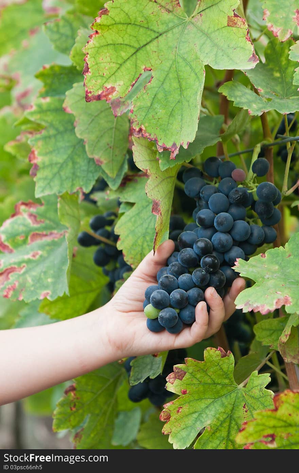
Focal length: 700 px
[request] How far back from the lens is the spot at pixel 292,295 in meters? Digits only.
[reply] 0.479
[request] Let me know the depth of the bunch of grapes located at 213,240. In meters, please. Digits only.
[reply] 0.533
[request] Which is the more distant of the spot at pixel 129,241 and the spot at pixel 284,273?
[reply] spot at pixel 129,241
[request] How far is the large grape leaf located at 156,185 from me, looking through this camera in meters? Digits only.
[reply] 0.537
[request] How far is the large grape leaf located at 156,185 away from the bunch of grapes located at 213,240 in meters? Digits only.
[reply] 0.061
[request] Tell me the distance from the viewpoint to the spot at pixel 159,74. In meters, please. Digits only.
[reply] 0.531
